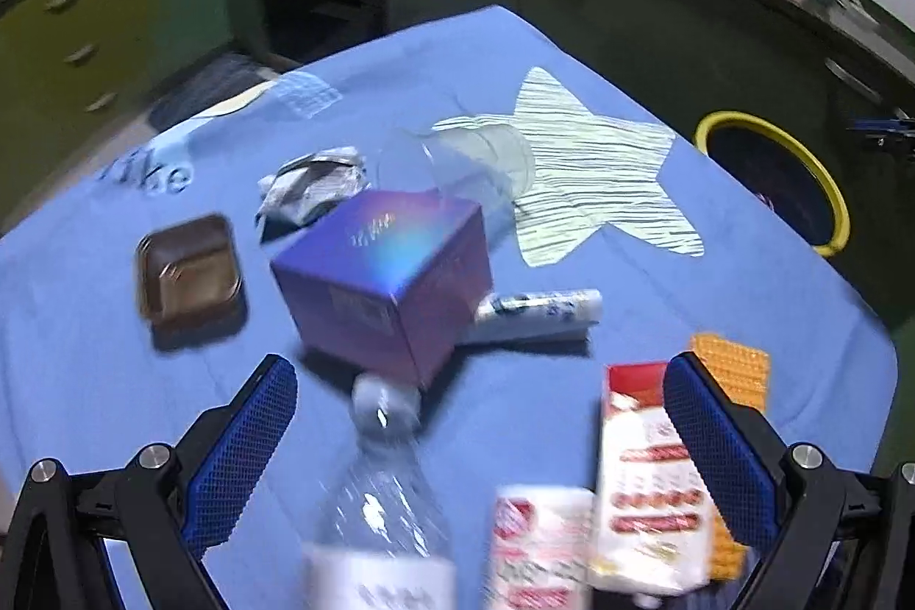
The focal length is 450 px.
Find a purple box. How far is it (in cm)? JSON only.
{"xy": [390, 282], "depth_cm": 17.5}
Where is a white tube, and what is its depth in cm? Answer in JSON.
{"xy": [538, 311], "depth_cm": 23.8}
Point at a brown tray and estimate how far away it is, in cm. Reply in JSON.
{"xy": [188, 271], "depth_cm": 26.0}
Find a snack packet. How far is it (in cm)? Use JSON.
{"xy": [648, 488], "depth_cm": 17.2}
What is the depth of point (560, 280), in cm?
28.7
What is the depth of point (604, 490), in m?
0.177
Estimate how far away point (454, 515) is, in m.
0.196
